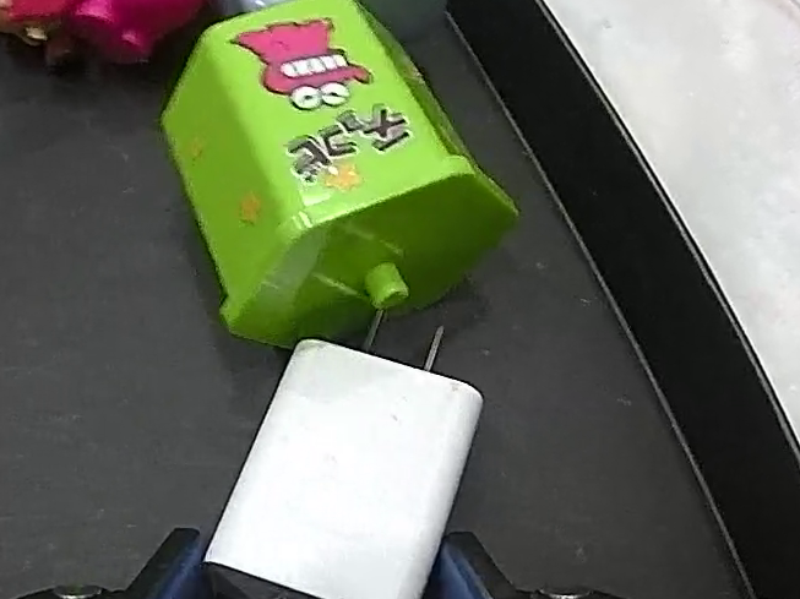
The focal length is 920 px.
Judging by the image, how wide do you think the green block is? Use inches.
about 1.9 inches

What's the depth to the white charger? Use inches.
about 5.1 inches

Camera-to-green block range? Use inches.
about 5.6 inches

